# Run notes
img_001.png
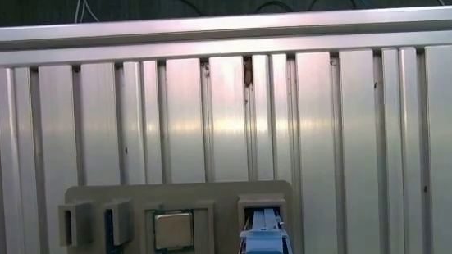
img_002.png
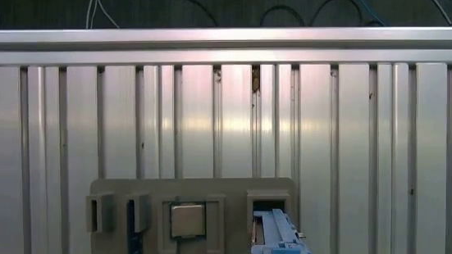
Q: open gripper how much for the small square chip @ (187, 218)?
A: I'd estimate 3.2 cm.
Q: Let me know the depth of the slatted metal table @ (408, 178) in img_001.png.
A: Somewhere near 30.3 cm.
